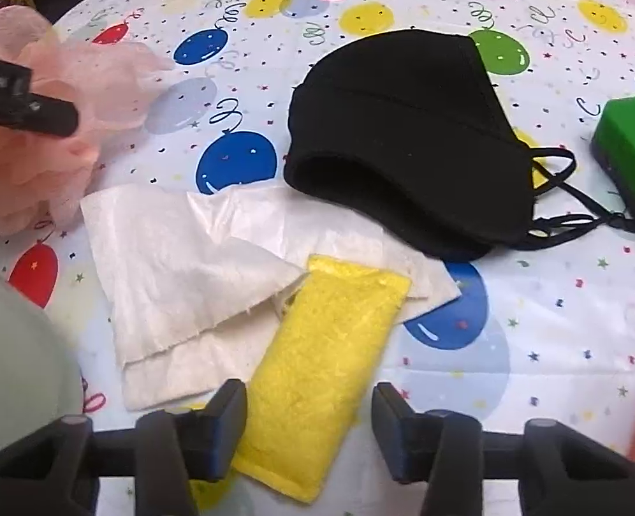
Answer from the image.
Which of the two, point (512,209) or point (39,249), is further from the camera?
(A) point (39,249)
(B) point (512,209)

A

Is point (139,6) nearer the camera than point (414,81), or is it the reverse?
(A) point (414,81)
(B) point (139,6)

A

Give the depth of point (459,465) relative to the camera.
(A) 15.5 cm
(B) 7.4 cm

B

Which is nearer to the camera, would you say: point (445,147) or point (236,185)?
(A) point (445,147)
(B) point (236,185)

A

Checking: how far is point (445,147) from point (39,249)?
(A) 21.9 cm
(B) 44.5 cm
(C) 184.7 cm
(D) 90.7 cm

A

Estimate the real-world distance between point (414,81) and point (512,209).
(A) 13.8 cm
(B) 7.7 cm

B

